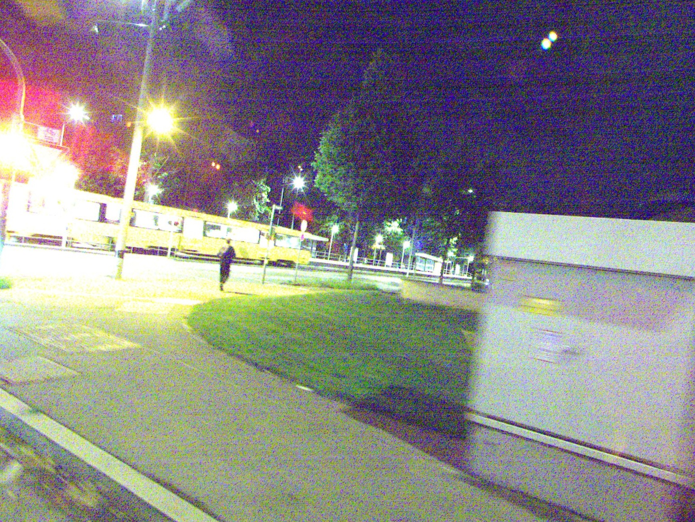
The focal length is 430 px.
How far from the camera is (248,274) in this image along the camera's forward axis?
27.8m

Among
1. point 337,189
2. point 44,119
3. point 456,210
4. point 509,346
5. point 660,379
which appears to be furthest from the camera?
point 44,119

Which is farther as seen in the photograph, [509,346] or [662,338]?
[509,346]

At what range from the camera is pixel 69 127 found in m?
47.7

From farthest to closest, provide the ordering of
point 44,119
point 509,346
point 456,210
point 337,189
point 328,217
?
point 328,217 > point 44,119 > point 456,210 > point 337,189 > point 509,346

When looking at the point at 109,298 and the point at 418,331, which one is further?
the point at 109,298

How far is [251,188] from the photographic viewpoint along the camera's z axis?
189 ft

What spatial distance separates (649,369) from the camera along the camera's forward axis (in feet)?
8.51

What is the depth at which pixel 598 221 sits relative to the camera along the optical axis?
278 cm

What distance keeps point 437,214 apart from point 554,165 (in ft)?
111

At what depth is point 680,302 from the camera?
257 centimetres

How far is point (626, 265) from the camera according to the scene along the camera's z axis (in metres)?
2.66

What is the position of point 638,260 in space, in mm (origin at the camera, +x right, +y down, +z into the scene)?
(1844, -5, 2638)

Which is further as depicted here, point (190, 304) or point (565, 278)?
point (190, 304)

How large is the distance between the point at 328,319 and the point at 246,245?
100 ft

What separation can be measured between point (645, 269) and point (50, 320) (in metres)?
7.65

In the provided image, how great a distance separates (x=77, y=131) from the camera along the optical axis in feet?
158

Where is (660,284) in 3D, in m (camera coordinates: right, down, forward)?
(1.98, 0.14, 2.63)

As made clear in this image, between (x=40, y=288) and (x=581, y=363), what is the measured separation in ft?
38.7

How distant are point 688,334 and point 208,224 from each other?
3365 centimetres

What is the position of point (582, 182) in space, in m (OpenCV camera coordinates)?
(1.58, -0.50, 2.83)

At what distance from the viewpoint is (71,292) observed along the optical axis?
10.4 metres

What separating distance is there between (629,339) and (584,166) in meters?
1.12
